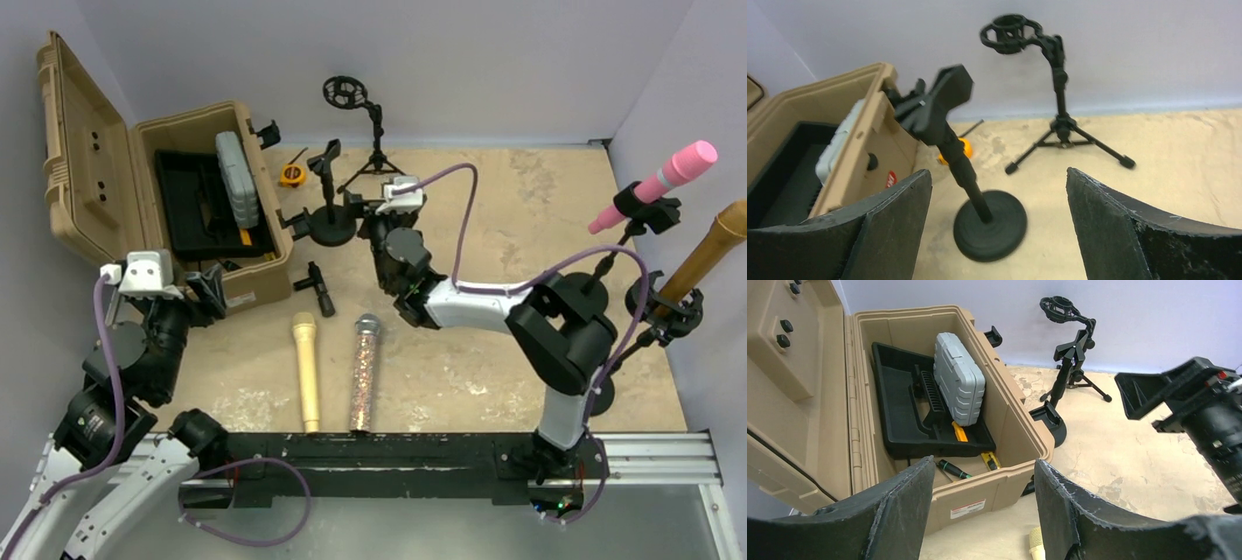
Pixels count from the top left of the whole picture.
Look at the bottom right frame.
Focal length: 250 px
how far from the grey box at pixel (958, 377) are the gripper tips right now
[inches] Distance from the fingertips to the grey box at pixel (958, 377): 12.8 in.
